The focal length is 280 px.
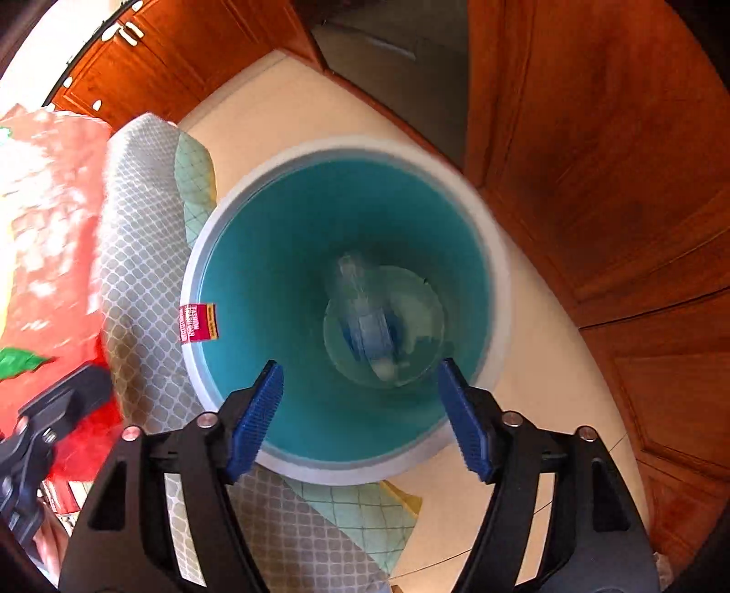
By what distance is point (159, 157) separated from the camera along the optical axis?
0.303 metres

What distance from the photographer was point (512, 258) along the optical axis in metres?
0.529

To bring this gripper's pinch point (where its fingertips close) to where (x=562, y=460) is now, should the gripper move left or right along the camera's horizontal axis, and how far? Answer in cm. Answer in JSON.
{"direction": "right", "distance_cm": 5.9}

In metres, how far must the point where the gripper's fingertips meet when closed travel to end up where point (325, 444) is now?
0.095

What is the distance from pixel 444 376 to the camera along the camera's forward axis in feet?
0.344

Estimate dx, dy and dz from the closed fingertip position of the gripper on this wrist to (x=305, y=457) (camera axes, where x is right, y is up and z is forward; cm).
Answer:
(-3.9, -7.3, 3.3)

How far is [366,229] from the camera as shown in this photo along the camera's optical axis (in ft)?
0.908

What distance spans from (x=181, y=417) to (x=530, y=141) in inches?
17.70

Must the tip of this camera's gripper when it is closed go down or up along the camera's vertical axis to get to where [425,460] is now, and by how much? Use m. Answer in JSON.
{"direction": "down", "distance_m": 0.053}

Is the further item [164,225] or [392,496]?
[164,225]

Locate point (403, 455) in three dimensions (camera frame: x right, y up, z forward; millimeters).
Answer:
(24, -89, 136)

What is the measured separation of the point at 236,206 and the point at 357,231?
12.6cm

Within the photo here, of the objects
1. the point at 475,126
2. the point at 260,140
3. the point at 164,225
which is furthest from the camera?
the point at 260,140

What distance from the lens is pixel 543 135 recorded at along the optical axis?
9.27 inches

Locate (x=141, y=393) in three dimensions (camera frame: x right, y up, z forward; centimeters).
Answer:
(-14.8, -6.7, 13.7)

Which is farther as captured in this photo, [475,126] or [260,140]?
[260,140]

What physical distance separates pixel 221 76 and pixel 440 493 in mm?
1660

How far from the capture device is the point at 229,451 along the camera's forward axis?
63 mm

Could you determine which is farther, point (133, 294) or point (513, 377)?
point (513, 377)

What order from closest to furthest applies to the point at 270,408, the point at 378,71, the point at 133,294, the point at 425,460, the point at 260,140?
the point at 270,408 → the point at 425,460 → the point at 133,294 → the point at 378,71 → the point at 260,140

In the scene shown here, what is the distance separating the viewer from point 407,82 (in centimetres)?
41.1

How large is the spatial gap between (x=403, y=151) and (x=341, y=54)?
2.089 ft

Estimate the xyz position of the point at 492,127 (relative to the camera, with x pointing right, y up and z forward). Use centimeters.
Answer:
(18.3, 23.4, 31.0)

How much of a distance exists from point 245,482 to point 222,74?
4.624ft

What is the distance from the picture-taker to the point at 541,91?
0.186 m

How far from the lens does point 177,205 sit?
0.289 metres

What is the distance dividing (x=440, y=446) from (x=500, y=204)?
45.3 centimetres
